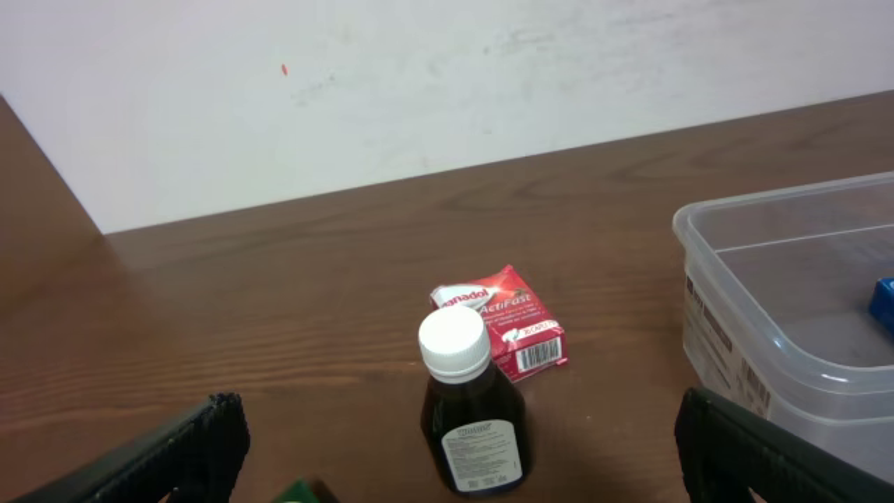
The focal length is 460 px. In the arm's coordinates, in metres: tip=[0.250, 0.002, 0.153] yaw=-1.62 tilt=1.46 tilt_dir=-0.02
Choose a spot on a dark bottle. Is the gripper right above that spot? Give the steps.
Dark bottle: pixel (472, 410)
Spot straight below the gripper: below the picture
Gap right in the picture ≈ -0.005 m
Gap up in the picture ≈ 0.073 m
Picture right, in the arm's axes = (cos(yaw), sin(yaw)) = (cos(-1.62), sin(-1.62)) = (-0.049, -0.999)
Picture up, in the arm's axes = (-sin(yaw), cos(yaw)) = (0.999, -0.049)
Move = gap right × picture right + gap up × picture up = -0.005 × (-0.049, -0.999) + 0.073 × (0.999, -0.049) = (0.073, 0.001) m
Goal = tip + move = (0.250, 0.002) + (0.073, 0.001) = (0.323, 0.003) m
Distance to move = √(0.073² + 0.001²) = 0.073 m
Lined up (within 0.02 m)? 0.073 ≥ 0.02, so no
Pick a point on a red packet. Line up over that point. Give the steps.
Red packet: pixel (525, 330)
Spot straight below the gripper: below the picture
Gap right in the picture ≈ 0.028 m
Gap up in the picture ≈ 0.160 m
Picture right, in the arm's axes = (cos(yaw), sin(yaw)) = (cos(-1.62), sin(-1.62)) = (-0.049, -0.999)
Picture up, in the arm's axes = (-sin(yaw), cos(yaw)) = (0.999, -0.049)
Move = gap right × picture right + gap up × picture up = 0.028 × (-0.049, -0.999) + 0.160 × (0.999, -0.049) = (0.158, -0.036) m
Goal = tip + move = (0.250, 0.002) + (0.158, -0.036) = (0.408, -0.034) m
Distance to move = √(0.158² + (-0.036)²) = 0.162 m
Lined up before moving (within 0.02 m)? 0.162 ≥ 0.02, so no
